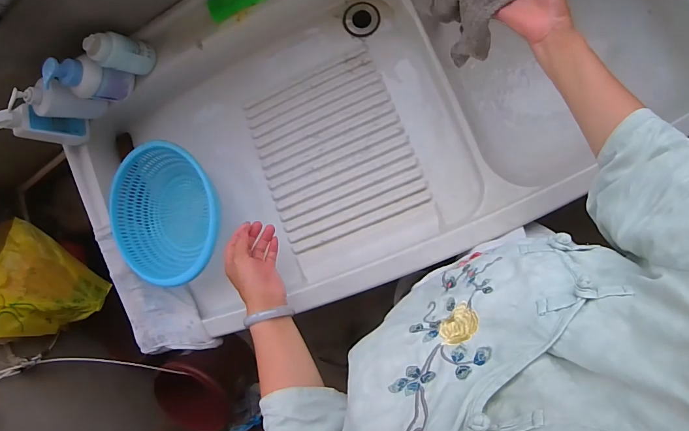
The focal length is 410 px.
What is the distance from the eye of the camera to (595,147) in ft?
1.20

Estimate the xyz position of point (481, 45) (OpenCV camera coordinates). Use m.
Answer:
(0.189, -0.231, 0.501)

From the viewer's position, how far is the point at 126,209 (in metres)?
0.72

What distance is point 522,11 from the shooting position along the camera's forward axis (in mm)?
405

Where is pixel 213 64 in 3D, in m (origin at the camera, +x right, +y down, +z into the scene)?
(-0.236, -0.259, 0.654)

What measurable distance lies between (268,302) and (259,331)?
0.129ft

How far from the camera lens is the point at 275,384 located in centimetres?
45.7

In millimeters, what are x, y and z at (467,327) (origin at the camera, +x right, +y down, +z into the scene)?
(96, 92, 307)

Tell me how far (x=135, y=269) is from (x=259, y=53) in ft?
1.53

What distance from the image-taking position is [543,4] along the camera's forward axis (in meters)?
0.39

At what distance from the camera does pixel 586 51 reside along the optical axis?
0.36 meters

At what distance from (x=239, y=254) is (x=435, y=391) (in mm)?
335

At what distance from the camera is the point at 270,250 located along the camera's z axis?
1.986 ft

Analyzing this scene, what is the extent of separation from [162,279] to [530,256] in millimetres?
635

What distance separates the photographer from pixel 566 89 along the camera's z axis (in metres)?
0.37

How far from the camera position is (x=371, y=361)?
1.113 ft

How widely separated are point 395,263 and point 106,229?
561 mm
